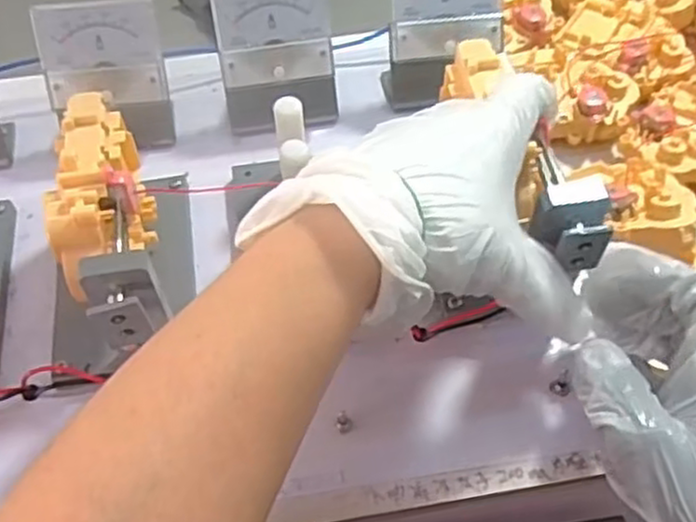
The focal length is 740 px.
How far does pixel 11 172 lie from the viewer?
431 mm

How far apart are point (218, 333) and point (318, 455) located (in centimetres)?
13.1

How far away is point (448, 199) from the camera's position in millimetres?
259

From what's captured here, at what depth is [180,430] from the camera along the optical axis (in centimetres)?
19.3

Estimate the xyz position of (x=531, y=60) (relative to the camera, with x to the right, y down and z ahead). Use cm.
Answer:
(13.1, -14.2, 53.6)

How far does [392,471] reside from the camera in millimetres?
321

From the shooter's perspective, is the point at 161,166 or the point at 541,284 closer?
the point at 541,284

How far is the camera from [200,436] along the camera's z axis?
0.639 ft

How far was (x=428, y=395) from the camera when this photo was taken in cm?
34.1

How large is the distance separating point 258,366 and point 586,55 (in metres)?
0.426

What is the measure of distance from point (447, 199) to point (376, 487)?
13.4 centimetres

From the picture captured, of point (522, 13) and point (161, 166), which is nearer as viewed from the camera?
point (161, 166)

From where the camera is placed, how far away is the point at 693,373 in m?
0.282

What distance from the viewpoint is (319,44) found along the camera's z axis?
1.374 ft

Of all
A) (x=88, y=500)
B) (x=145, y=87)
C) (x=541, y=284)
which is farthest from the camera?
(x=145, y=87)

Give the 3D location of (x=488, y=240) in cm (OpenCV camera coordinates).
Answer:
(5.0, -0.7, 26.6)

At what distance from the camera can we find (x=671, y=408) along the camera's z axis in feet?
0.917

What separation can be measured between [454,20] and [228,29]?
12.6 centimetres

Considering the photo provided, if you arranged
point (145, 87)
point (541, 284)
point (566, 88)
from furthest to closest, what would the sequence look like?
point (566, 88) → point (145, 87) → point (541, 284)

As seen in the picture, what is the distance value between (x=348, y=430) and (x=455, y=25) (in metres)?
0.238

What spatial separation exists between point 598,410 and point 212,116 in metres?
0.287

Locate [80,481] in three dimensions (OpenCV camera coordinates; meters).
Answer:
(-0.067, 0.055, 0.181)

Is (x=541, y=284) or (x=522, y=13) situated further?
(x=522, y=13)
